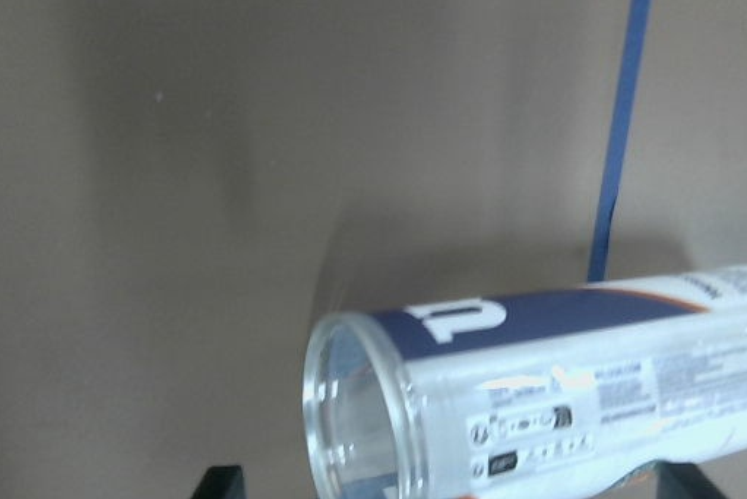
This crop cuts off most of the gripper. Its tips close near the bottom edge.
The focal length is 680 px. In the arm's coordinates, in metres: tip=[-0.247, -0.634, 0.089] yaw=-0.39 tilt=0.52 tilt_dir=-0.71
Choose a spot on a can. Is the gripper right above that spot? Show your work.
Can: pixel (468, 414)
Where the gripper would land: (378, 408)
Offset right in the image ≈ 0.024 m
Offset up in the image ≈ -0.005 m
Image right, in the arm's axes = (cos(yaw), sin(yaw)) = (cos(-0.39), sin(-0.39)) = (0.925, -0.380)
Image up, in the arm's axes = (-sin(yaw), cos(yaw)) = (0.380, 0.925)
Move = offset right × image right + offset up × image up = 0.024 × (0.925, -0.380) + (-0.005) × (0.380, 0.925) = (0.020, -0.014) m
New position = tip + move = (-0.247, -0.634) + (0.020, -0.014) = (-0.227, -0.648) m
Length of the move = √(0.020² + (-0.014)²) = 0.024 m
Lined up (within 0.02 m)? 0.024 ≥ 0.02, so no
